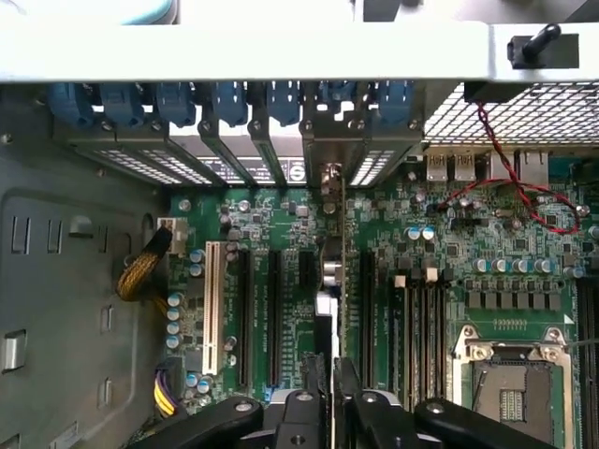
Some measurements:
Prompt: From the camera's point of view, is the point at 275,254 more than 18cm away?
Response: Yep.

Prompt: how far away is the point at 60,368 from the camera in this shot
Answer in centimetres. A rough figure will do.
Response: 16

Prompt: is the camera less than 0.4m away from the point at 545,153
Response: Yep.

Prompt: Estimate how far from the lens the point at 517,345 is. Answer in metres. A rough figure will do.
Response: 0.23

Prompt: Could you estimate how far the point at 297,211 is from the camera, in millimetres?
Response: 253

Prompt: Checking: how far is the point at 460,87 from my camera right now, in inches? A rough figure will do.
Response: 6

